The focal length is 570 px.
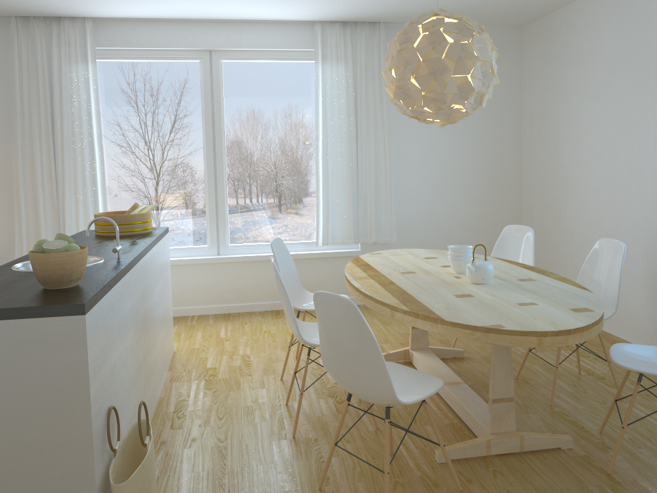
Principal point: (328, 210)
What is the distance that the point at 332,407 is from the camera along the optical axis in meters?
3.26

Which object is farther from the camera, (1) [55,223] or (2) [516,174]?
(2) [516,174]

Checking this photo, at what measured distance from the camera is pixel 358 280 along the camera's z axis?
3219 mm

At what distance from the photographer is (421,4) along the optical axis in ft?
15.6

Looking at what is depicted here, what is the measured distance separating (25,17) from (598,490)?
5335 millimetres

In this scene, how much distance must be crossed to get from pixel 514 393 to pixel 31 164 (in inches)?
169

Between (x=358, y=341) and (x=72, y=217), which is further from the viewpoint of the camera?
(x=72, y=217)

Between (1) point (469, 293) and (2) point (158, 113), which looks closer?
(1) point (469, 293)

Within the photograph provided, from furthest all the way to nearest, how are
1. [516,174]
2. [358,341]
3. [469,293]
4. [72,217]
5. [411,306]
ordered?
[516,174] → [72,217] → [469,293] → [411,306] → [358,341]

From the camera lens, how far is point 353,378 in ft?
7.28

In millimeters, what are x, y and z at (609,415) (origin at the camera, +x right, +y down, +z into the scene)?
(1402, 1021, 2831)

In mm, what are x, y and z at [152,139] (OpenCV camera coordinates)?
(-1630, -657, 5257)

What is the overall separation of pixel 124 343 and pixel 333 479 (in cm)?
110

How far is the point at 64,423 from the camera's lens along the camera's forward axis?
1908 millimetres

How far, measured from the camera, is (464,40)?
290cm

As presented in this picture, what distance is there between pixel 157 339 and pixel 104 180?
7.10 ft

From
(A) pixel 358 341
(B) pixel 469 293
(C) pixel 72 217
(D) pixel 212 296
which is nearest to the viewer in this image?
(A) pixel 358 341

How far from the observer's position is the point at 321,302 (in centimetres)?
223

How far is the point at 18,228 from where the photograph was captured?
4971 millimetres

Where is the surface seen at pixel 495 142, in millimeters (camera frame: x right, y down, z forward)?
(1677, -687, 5699)

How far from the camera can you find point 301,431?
297cm

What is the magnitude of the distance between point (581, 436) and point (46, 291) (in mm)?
2563

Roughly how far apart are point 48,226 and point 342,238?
2633 millimetres
